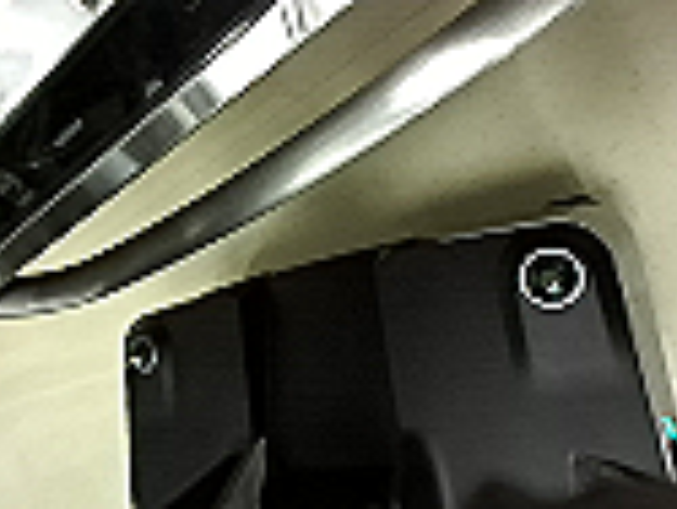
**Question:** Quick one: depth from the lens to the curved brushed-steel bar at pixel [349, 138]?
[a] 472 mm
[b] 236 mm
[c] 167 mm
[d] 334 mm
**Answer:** b

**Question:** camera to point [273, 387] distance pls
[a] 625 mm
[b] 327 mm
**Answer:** a

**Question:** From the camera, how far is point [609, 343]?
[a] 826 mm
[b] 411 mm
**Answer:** b

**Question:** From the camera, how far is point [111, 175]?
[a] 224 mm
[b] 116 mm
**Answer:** a

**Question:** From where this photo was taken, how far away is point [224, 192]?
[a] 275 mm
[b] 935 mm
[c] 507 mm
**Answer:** a

